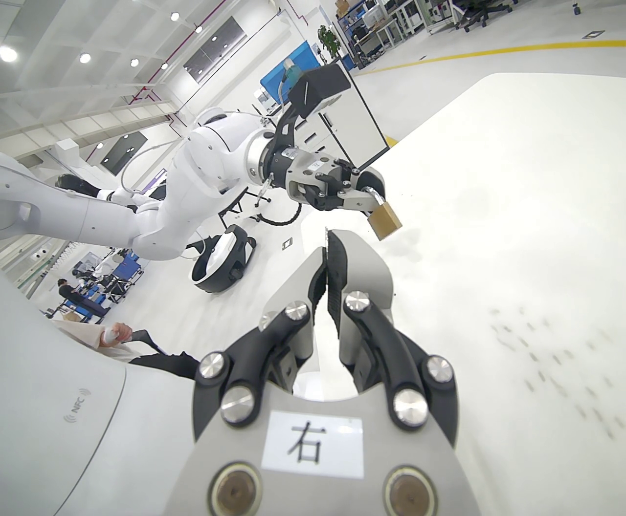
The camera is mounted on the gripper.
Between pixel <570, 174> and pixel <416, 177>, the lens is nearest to pixel <570, 174>.
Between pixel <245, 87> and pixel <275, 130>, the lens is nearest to pixel <275, 130>.
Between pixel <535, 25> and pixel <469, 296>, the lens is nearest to pixel <469, 296>.
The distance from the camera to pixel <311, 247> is 54 cm.
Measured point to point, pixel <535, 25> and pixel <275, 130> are 350 cm apart.
